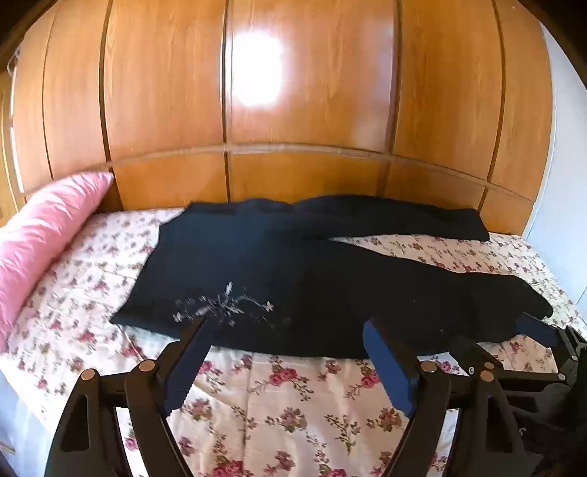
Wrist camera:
Q: Which is further off, the point at (281,351) or the point at (277,440)? Answer in a sentence.
A: That would be the point at (281,351).
Q: What distance separates the point at (327,336) from the camera? Tell me briefly.
A: About 0.258 m from the camera.
Q: Find the distance between the point at (276,417) and the camera. Answer in a sentence.
A: The point at (276,417) sits about 0.174 m away.
Q: Measure the point at (276,417) to the point at (327,336), straight line. Tell me briefly.
A: 0.117 m or so.
Q: Distance of the point at (305,80) from camera < 0.2 m?
A: no
Q: Which of the point at (356,131) and the point at (352,331) is at the front, depth-wise? Tell me briefly.
A: The point at (352,331).
